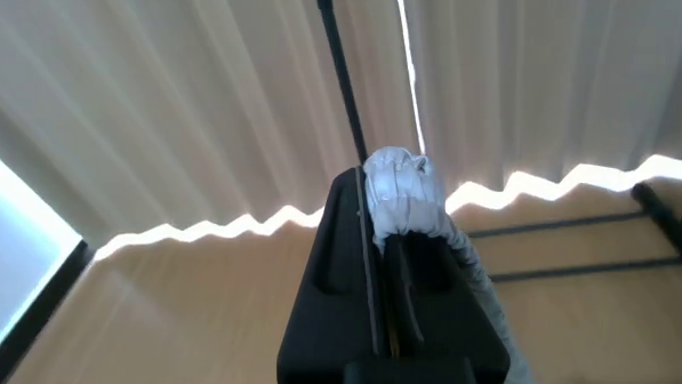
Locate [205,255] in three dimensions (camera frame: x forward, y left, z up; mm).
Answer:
(1429, 515, -238)

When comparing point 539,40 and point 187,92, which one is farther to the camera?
point 187,92

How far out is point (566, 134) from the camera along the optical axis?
107.7 centimetres

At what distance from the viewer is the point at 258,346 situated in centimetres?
109.2

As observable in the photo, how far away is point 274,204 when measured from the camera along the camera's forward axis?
1424 mm

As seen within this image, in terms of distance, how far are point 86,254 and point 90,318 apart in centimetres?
35.8

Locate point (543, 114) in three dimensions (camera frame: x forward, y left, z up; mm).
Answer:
(1060, -565, 217)

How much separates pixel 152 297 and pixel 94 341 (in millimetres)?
222

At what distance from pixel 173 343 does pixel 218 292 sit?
205mm

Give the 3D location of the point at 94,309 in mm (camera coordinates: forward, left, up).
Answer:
(1380, 908, -430)

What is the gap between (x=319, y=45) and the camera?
950mm

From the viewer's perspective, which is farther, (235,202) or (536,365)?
(235,202)

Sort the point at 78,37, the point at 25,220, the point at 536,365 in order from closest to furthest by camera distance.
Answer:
the point at 536,365
the point at 78,37
the point at 25,220

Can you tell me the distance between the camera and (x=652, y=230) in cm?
102.2

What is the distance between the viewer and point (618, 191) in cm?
114.4

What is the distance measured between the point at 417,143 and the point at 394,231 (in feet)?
3.531

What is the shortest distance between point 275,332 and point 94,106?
0.889 metres

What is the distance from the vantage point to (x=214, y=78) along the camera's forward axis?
3.550 feet

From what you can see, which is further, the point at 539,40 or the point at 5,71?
the point at 5,71

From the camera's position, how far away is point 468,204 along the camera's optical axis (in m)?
1.265

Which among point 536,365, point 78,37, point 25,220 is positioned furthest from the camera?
point 25,220

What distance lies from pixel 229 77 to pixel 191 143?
0.277 metres

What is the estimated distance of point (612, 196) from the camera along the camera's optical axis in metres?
1.140
